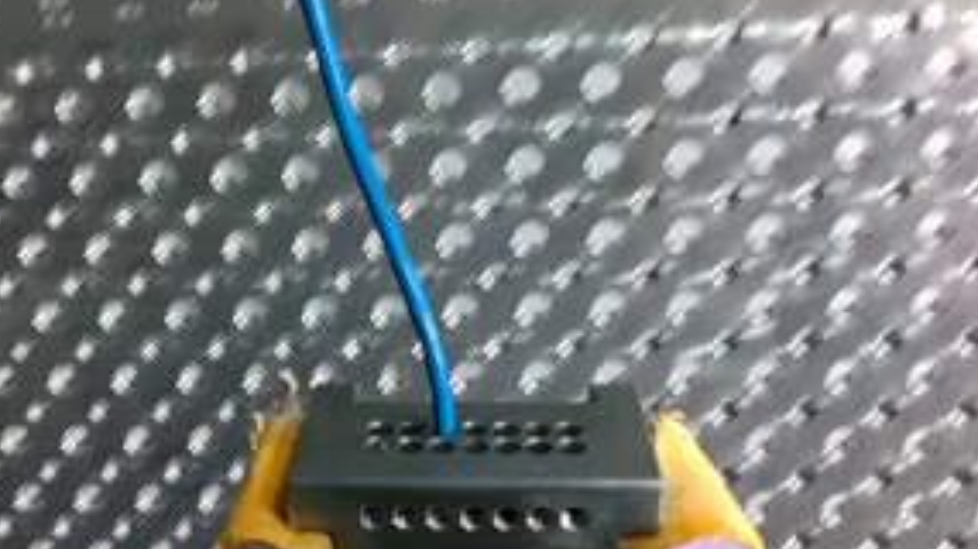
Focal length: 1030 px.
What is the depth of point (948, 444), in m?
0.274
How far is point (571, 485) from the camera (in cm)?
11.2
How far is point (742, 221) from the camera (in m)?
0.262
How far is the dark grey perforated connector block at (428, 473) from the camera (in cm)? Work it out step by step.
Real size ≈ 4.0 cm
Endpoints: (293, 473), (657, 473)
Apparent size = 657 - 293 = 364 px
Distance = focal length * real size / apparent size = 1030 * 4.0 / 364 = 11.3 cm
